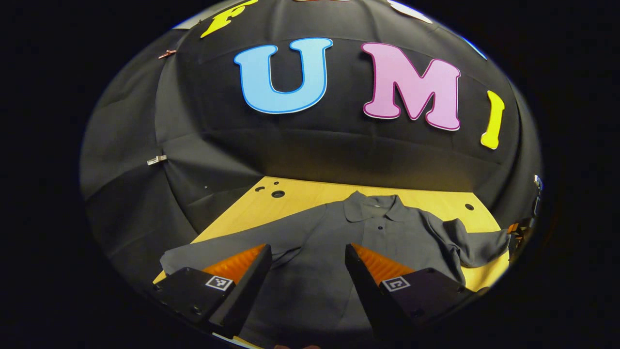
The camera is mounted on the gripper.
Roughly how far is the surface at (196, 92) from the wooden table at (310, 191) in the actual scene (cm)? 73.9 cm
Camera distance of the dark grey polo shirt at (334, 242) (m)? 0.356 m
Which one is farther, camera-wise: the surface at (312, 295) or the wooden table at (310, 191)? the wooden table at (310, 191)
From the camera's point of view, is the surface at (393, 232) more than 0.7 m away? no
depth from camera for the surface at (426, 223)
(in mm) 349 mm
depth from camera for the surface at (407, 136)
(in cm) 41.6 cm
